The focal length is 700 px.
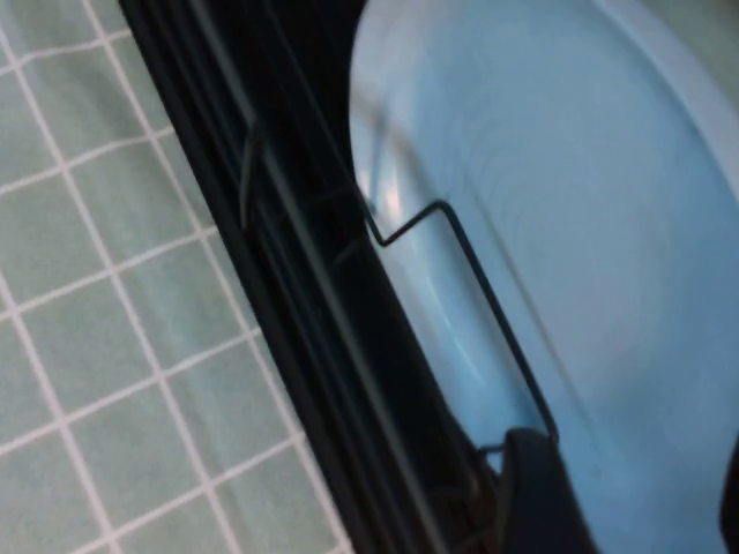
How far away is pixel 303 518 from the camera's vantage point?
30.2 centimetres

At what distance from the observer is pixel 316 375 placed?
29.0cm

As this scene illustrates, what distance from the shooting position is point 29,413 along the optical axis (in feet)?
0.938

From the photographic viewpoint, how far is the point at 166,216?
1.033 feet

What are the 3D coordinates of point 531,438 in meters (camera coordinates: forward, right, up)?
(0.108, 0.026, -0.024)

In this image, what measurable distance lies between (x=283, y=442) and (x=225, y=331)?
2.17 inches

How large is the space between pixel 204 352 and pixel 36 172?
10.8 centimetres

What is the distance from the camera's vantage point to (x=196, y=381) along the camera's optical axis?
0.303 m

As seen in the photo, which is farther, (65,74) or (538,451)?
(65,74)

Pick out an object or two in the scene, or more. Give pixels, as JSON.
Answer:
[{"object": "plate", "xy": [554, 231]}]

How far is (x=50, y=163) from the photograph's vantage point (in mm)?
310

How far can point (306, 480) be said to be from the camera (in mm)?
306

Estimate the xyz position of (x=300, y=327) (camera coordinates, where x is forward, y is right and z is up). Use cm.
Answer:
(29.3, -2.5, -1.8)

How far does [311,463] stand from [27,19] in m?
0.241

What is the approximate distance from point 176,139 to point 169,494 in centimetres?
15.8

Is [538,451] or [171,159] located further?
[171,159]

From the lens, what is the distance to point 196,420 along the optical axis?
300mm
